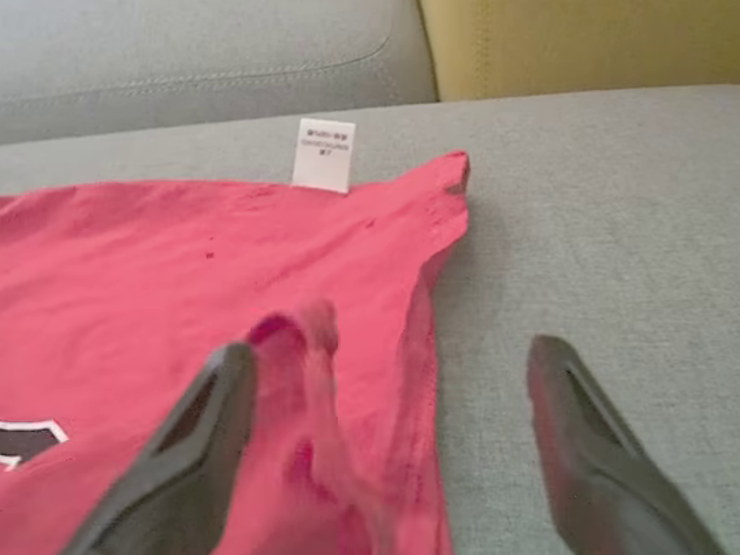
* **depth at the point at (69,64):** 56.8 cm.
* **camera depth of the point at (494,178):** 32.8 cm.
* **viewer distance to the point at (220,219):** 30.2 cm.
